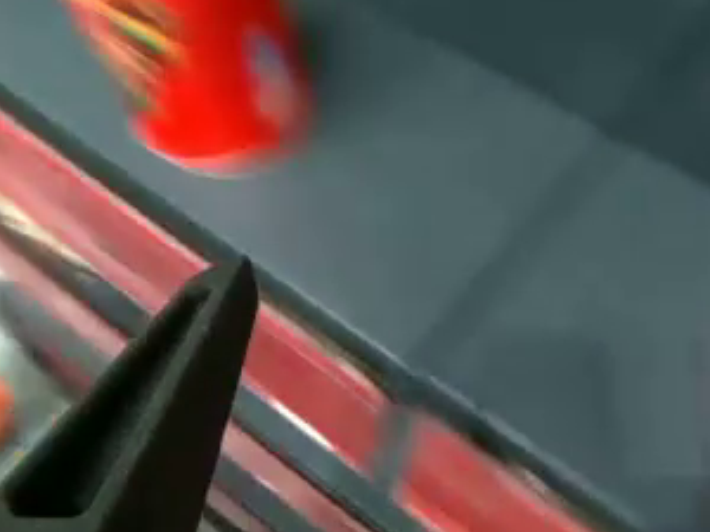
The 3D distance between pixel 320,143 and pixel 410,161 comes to 0.038 m.
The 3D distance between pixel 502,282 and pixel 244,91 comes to 0.112 m.
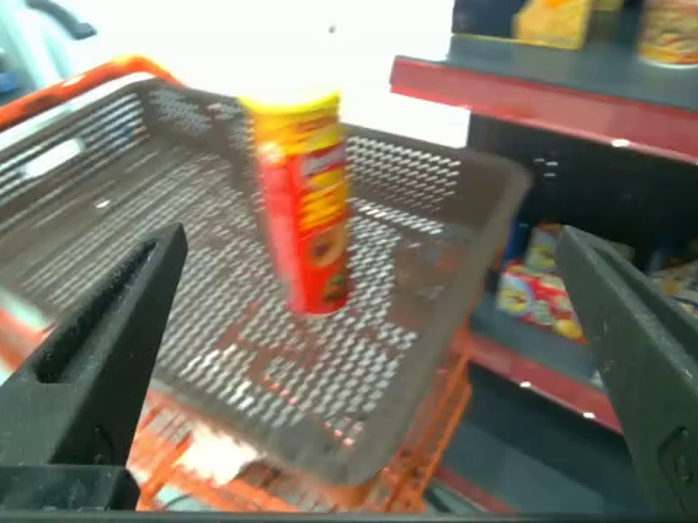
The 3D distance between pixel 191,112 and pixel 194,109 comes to 0.005 m.
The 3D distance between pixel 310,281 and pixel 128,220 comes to 0.239 m.
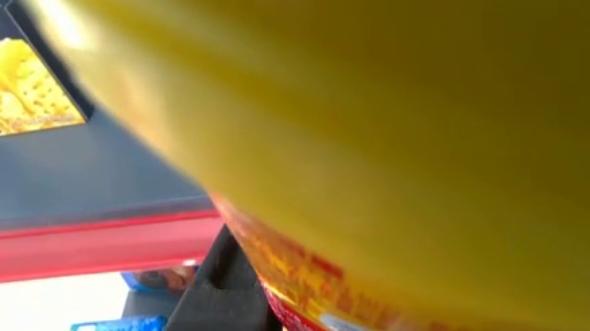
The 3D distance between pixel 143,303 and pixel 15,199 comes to 0.339 m.
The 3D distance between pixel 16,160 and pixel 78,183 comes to 0.059 m.
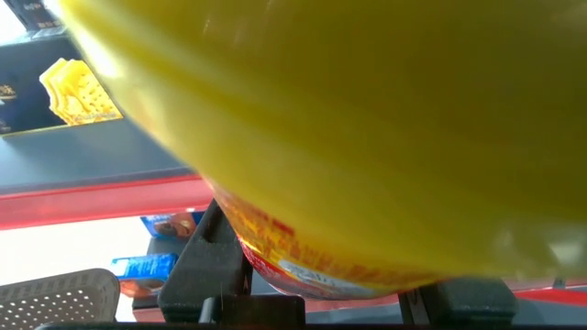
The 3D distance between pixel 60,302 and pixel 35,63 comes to 0.218 m.
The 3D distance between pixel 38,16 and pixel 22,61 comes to 0.144 m.
